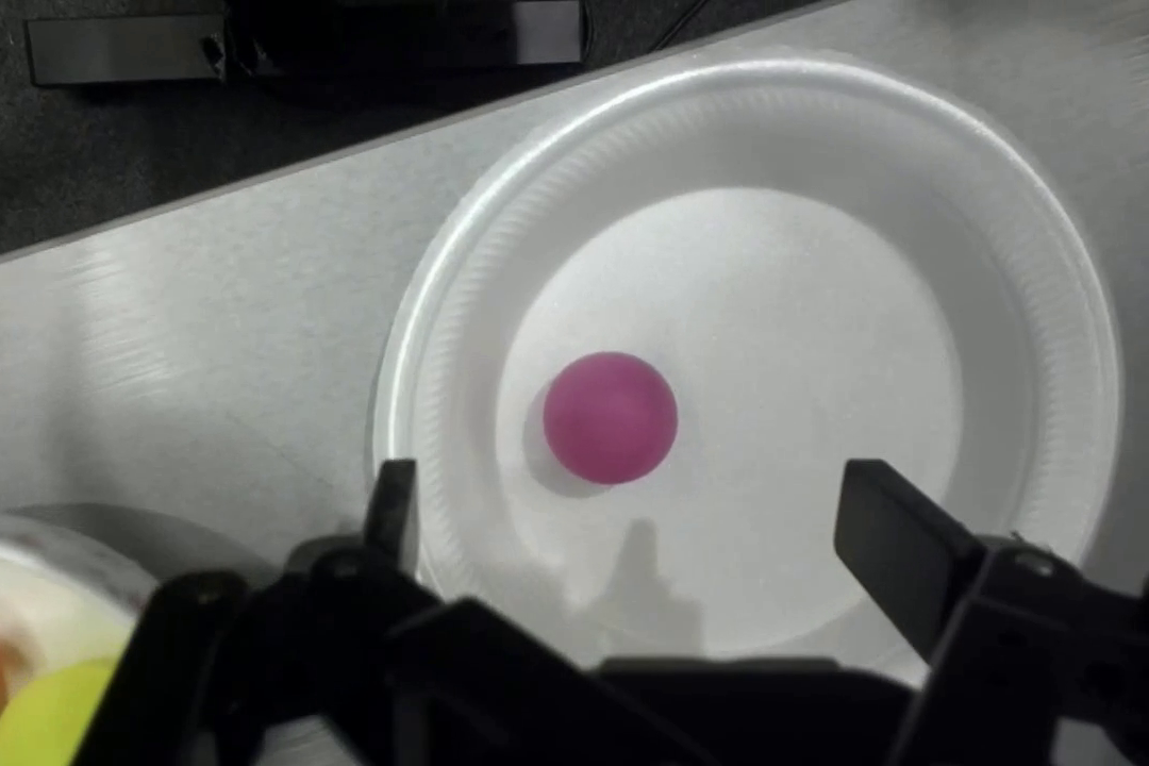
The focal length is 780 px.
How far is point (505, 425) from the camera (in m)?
0.258
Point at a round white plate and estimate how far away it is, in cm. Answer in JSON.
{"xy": [775, 227], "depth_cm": 24.5}
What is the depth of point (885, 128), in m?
0.225
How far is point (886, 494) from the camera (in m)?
0.140
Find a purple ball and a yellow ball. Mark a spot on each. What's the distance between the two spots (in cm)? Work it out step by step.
Purple ball: at (610, 418), depth ≈ 23.0 cm
Yellow ball: at (47, 716), depth ≈ 22.7 cm
Difference across the image ≈ 18.6 cm
Depth difference = 23.0 - 22.7 = 0.3 cm
Straight-line distance = sqrt(difference across the image^2 + depth difference^2) = sqrt(18.6^2 + 0.3^2) = 18.6 cm
